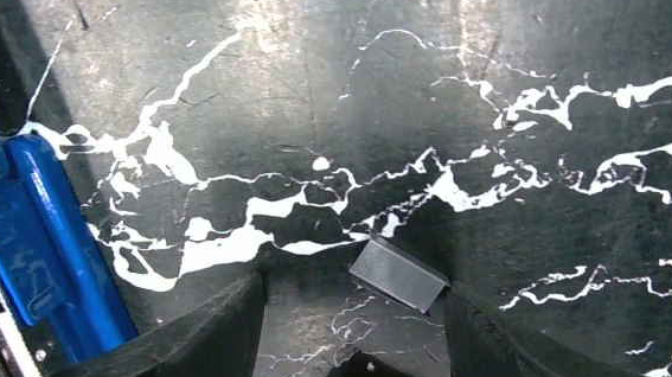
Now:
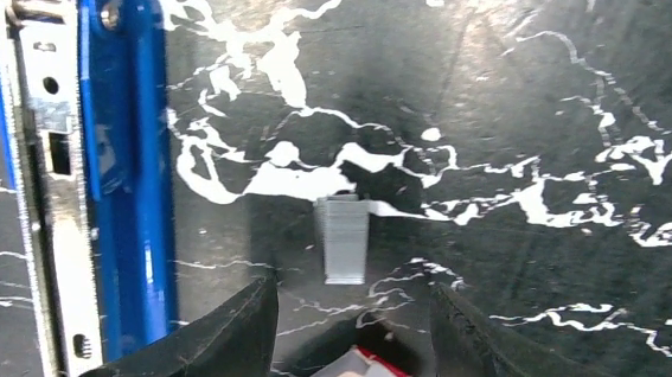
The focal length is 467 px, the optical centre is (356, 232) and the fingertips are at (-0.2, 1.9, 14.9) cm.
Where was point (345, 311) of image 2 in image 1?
[317, 354]
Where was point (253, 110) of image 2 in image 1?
[157, 200]
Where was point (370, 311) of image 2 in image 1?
[341, 347]
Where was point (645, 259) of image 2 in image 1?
[597, 206]
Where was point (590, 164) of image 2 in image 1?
[490, 134]
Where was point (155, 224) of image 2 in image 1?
[111, 328]
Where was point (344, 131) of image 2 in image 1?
[241, 189]
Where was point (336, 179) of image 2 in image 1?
[254, 235]
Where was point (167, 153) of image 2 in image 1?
[104, 262]
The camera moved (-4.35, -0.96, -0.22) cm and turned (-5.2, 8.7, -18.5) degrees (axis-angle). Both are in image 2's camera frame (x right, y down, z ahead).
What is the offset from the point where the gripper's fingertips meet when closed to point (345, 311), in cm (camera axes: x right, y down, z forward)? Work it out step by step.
Same point in image 1: (317, 354)
Lens distortion: small
Corrected for the turn = (317, 354) rotated by (5.2, -8.7, 18.5) degrees = (216, 283)
Shift in x = 216 - 345 = -129 px
Pixels from centre = 216 - 356 = -140 px
Depth = (focal length · move right - pixels from centre · move ahead) / shift = (467 · (-4.35) - (-140) · (-0.22)) / (-129) = (-2031.45 - 30.8) / (-129) = -2062.25 / (-129) = 16.0 cm
Right of the camera = (x - centre x) · depth / focal length = (345 - 356) · 16.0 / 467 = -0.4 cm
Down from the camera = (y - centre y) · depth / focal length = (311 - 232) · 16.0 / 467 = 2.7 cm
From the fingertips = (right, down, depth) - fingertips = (-0.4, 2.7, 16.0) - (-0.2, 1.9, 14.9) = (-0.2, 0.8, 1.1) cm
Would closing now pinch that exact spot? maybe
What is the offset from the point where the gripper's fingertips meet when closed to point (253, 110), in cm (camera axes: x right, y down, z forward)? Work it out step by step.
Same point in image 1: (157, 200)
Lens distortion: small
Corrected for the turn = (157, 200) rotated by (5.2, -8.7, 18.5) degrees = (94, 73)
Shift in x = 94 - 253 = -159 px
Pixels from centre = 94 - 356 = -262 px
Depth = (focal length · move right - pixels from centre · move ahead) / shift = (467 · (-4.35) - (-262) · (-0.22)) / (-159) = (-2031.45 - 57.64) / (-159) = -2089.09 / (-159) = 13.1 cm
Right of the camera = (x - centre x) · depth / focal length = (253 - 356) · 13.1 / 467 = -2.9 cm
Down from the camera = (y - centre y) · depth / focal length = (110 - 232) · 13.1 / 467 = -3.4 cm
From the fingertips = (right, down, depth) - fingertips = (-2.9, -3.4, 13.1) - (-0.2, 1.9, 14.9) = (-2.7, -5.3, -1.8) cm
Would closing now pinch that exact spot? no
